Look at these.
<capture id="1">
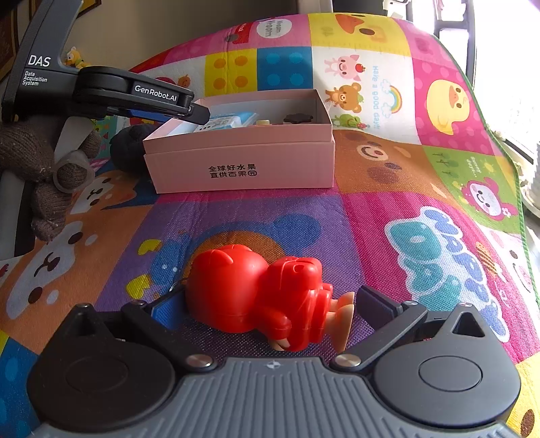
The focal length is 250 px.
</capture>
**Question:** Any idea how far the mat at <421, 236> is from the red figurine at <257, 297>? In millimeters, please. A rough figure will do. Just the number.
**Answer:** 153

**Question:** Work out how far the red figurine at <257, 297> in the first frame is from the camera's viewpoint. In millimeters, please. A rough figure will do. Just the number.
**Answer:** 103

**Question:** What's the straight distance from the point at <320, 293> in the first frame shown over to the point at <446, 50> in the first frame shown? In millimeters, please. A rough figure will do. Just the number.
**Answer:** 588

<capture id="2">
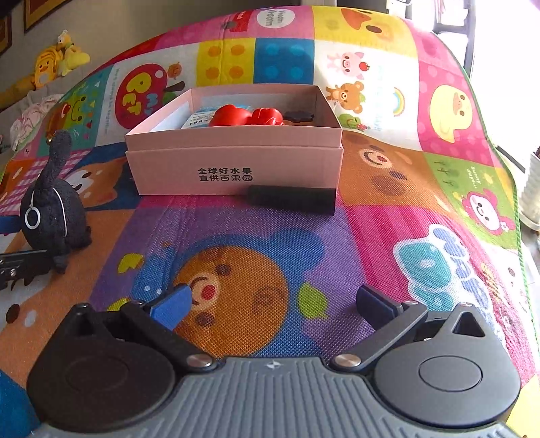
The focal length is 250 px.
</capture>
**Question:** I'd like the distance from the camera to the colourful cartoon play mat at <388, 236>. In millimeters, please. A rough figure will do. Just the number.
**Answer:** 187

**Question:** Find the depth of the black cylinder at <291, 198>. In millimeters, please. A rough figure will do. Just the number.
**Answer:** 207

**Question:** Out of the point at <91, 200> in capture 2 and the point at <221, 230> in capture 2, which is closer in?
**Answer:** point at <221, 230> in capture 2

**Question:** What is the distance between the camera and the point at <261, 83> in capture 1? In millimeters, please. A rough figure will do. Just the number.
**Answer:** 394

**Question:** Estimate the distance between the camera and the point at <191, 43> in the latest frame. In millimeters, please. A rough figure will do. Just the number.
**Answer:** 344

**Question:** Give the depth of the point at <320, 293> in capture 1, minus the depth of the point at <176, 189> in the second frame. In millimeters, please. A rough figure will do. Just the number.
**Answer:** -129

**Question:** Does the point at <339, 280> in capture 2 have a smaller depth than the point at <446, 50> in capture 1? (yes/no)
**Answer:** yes

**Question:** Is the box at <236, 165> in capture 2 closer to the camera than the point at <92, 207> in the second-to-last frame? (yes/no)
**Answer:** yes

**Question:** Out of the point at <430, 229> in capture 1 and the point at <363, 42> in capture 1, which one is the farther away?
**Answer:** point at <363, 42> in capture 1

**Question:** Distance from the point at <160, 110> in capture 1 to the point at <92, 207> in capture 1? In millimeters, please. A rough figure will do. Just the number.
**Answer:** 222

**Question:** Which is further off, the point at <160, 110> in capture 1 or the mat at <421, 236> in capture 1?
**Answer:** mat at <421, 236> in capture 1

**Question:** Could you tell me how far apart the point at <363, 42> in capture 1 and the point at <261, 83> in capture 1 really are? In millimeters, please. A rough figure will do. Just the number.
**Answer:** 216

